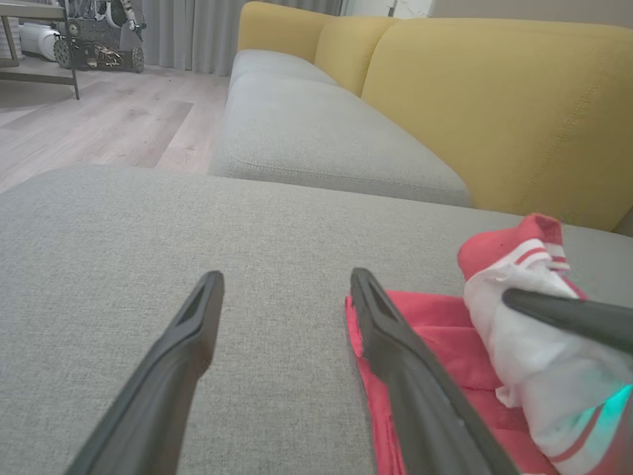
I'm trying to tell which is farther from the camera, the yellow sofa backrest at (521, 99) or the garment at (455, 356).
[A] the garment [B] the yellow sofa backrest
[B]
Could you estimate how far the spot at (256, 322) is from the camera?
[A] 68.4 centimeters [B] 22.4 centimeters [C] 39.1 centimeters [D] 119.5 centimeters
[B]
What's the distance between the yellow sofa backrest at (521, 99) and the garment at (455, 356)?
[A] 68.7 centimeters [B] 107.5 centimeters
[A]
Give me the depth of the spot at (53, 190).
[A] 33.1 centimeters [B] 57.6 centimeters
[A]
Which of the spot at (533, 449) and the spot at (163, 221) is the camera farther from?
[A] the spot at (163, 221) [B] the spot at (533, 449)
[A]
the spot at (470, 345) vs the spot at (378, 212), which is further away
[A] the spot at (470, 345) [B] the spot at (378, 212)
[B]
